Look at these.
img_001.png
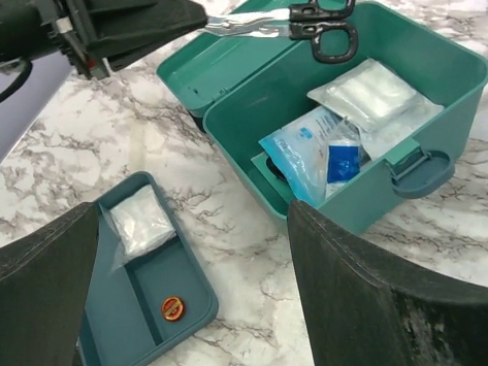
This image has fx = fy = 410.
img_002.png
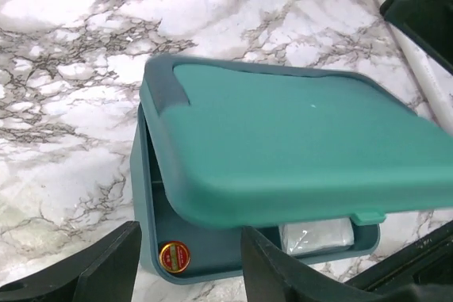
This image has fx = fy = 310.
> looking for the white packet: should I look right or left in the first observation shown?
left
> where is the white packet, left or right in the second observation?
right
